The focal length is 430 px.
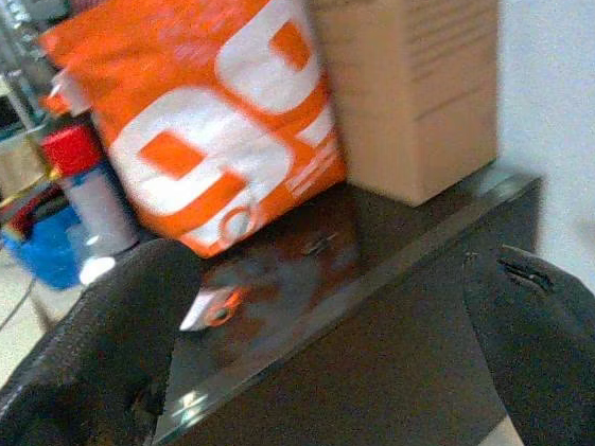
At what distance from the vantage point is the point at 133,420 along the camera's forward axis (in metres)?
0.07

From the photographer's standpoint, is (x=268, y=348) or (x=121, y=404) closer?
(x=121, y=404)

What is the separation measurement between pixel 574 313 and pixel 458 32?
49.1 centimetres

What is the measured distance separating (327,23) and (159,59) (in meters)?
0.21

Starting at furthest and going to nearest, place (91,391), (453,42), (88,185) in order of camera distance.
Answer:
(88,185) → (453,42) → (91,391)

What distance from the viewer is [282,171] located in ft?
1.86

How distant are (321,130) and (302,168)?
2.26 inches

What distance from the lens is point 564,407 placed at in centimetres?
6.7

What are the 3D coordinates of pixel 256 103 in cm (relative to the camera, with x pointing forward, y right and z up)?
(51.8, -5.0, 14.3)

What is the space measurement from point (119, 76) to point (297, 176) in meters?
0.24

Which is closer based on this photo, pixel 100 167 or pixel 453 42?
pixel 453 42

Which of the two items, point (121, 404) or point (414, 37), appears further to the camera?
point (414, 37)

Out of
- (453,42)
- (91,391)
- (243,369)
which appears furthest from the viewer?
(453,42)

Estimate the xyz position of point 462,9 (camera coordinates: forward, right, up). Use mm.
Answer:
(475, 181, 235)

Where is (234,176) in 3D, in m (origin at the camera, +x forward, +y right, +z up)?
(0.537, -0.078, 0.057)

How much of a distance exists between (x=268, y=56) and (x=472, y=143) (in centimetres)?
28.9

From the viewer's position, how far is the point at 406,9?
17.25 inches

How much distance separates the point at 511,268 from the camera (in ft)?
0.27

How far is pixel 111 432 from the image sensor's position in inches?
2.55

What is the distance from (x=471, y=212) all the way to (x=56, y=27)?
516mm

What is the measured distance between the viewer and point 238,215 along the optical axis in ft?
1.83

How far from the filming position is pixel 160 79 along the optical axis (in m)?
0.47

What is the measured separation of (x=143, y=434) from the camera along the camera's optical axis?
0.07m
